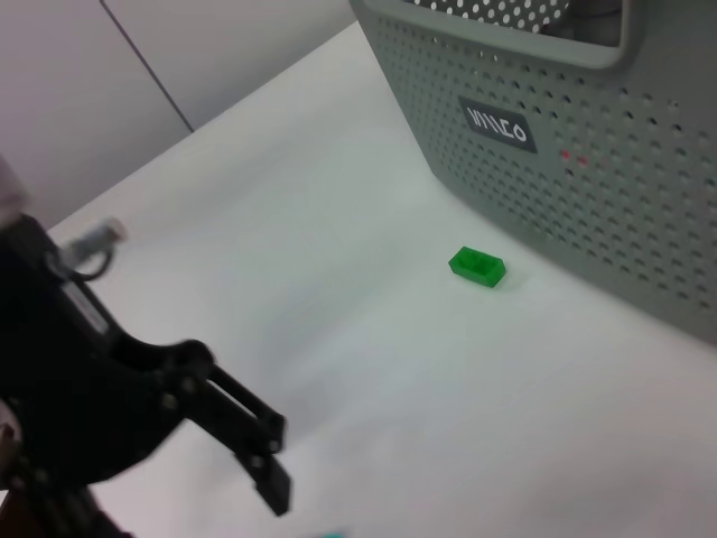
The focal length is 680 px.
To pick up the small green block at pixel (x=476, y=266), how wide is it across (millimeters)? 19 mm.
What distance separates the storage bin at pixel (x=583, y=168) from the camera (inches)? 11.3 in.
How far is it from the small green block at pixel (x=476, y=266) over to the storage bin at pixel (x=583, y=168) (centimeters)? 11.9 cm.
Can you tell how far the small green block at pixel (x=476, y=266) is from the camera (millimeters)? 395 mm.
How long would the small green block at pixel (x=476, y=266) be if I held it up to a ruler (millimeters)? 34 mm.
